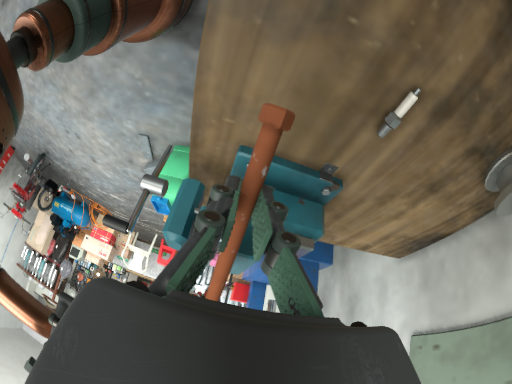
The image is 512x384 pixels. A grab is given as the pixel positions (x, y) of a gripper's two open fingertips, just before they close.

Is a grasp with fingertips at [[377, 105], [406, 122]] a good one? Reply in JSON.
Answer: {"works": true}

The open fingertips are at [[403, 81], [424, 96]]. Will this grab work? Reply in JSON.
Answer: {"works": true}

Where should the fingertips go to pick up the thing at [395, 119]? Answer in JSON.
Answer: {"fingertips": [[384, 103], [407, 116]]}

